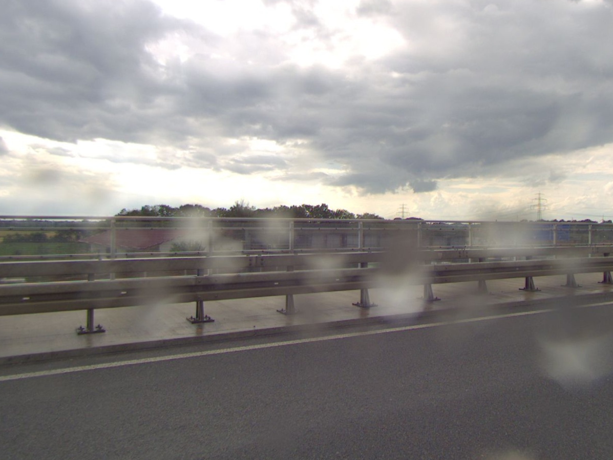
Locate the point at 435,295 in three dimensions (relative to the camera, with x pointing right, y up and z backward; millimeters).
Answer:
(2219, -1073, -8615)

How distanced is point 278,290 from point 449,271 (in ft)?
10.5

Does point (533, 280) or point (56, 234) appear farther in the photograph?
point (533, 280)

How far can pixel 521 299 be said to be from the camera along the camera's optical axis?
28.4 ft

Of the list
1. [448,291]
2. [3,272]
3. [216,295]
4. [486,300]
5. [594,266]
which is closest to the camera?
[3,272]

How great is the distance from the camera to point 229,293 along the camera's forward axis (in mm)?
6647

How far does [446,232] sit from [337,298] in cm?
4337

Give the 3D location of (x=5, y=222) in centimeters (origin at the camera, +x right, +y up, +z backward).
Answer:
(-497, 12, -856)

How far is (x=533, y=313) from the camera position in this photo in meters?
7.50

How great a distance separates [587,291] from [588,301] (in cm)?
122

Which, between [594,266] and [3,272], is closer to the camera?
[3,272]

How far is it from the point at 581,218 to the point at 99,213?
47.0 feet

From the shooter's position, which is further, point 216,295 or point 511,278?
point 511,278

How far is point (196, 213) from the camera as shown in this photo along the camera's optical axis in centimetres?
992

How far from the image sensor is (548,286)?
9863mm

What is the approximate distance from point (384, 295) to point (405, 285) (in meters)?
1.40

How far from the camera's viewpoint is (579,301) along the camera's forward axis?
860 centimetres

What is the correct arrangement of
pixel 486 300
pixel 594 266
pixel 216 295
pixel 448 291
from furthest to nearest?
pixel 594 266
pixel 448 291
pixel 486 300
pixel 216 295

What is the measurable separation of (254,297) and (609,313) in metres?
5.52

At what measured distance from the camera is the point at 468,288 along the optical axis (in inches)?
363

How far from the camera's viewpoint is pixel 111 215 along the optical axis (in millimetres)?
9242

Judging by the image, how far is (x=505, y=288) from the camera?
9.51 metres

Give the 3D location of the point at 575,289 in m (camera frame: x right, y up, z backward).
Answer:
(5.13, -1.10, -9.44)
